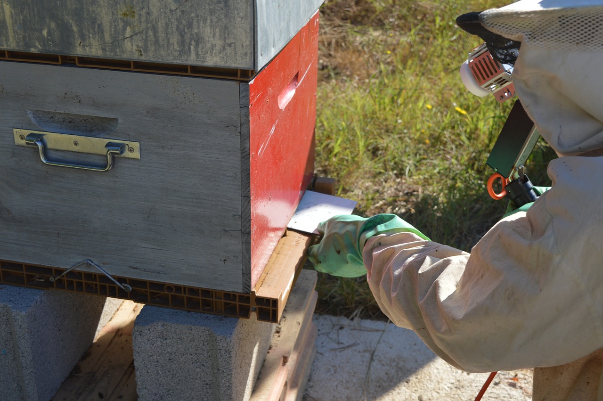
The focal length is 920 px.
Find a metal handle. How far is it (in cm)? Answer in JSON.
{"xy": [109, 146], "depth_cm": 119.4}
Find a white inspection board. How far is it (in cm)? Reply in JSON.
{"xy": [318, 210], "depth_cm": 149.8}
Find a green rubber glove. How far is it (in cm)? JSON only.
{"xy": [351, 241], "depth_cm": 138.2}
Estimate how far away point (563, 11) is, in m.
1.02
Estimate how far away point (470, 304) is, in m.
1.10
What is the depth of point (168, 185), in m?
1.21
